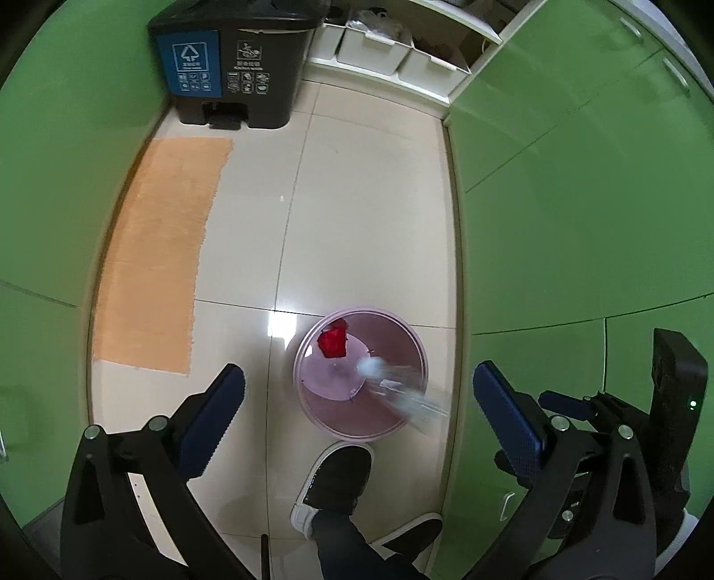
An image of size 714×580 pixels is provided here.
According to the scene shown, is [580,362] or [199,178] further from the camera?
[199,178]

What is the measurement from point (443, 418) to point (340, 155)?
0.762 meters

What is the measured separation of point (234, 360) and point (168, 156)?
0.571 meters

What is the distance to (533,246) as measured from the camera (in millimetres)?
464

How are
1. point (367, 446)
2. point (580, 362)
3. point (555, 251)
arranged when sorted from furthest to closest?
point (367, 446) → point (555, 251) → point (580, 362)

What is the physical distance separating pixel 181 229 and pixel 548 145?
832 millimetres

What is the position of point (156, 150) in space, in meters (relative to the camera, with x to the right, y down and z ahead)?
(-0.559, -0.388, 0.544)

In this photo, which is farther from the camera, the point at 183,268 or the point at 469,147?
the point at 469,147

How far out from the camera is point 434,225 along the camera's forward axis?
0.739 metres

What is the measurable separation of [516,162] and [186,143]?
850 mm

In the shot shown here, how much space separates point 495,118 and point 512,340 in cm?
57.3

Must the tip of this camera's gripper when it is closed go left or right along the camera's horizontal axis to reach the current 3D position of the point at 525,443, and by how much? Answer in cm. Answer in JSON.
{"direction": "right", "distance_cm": 5.2}

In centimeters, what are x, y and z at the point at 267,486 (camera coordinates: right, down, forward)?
(-20.3, 45.5, 48.6)

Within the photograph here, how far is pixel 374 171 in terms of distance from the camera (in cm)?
71.7

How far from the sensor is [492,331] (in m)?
0.558

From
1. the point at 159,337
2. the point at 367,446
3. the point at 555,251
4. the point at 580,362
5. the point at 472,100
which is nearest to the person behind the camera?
the point at 580,362

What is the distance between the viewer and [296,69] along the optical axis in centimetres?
48.0

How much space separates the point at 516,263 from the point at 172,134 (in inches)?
37.40

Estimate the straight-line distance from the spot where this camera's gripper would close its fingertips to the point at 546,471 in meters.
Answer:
0.099

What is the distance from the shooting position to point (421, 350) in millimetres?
415

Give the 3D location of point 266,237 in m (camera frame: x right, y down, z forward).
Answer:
(-0.206, -0.118, 0.599)

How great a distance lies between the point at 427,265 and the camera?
705 mm

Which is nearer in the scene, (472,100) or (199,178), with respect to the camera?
(199,178)

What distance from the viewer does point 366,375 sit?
0.558 m

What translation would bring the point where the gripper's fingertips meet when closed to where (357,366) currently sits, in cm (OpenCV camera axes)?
(0.3, 13.0, 44.0)

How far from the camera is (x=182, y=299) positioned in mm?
518

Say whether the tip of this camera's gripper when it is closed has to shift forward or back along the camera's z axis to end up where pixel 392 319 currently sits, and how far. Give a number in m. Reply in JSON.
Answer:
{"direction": "forward", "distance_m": 0.294}
